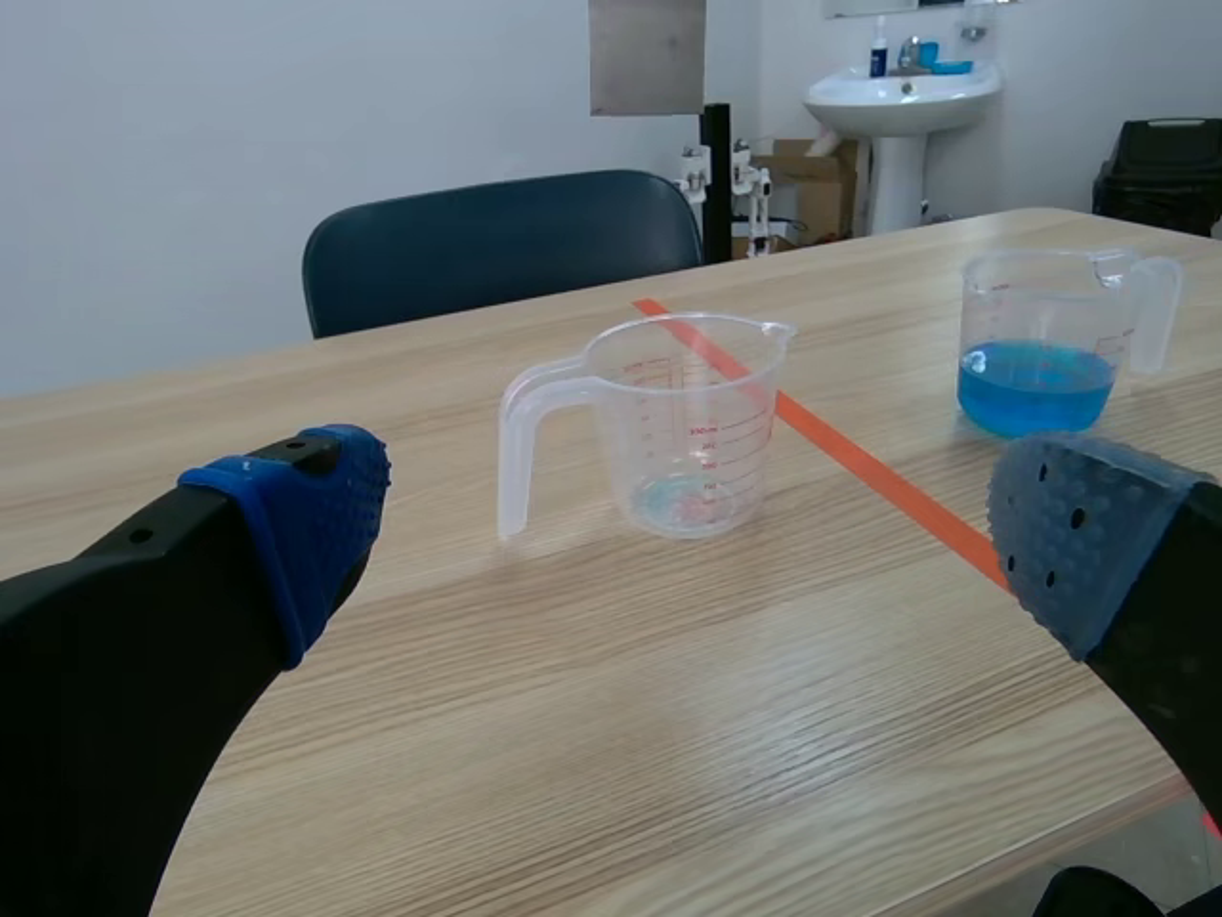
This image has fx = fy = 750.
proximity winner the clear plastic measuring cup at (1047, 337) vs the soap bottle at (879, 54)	The clear plastic measuring cup
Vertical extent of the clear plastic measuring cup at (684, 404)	3.4 inches
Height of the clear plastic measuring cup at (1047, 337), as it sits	3.3 inches
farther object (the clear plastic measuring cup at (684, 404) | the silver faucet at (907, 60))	The silver faucet
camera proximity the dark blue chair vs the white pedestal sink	The dark blue chair
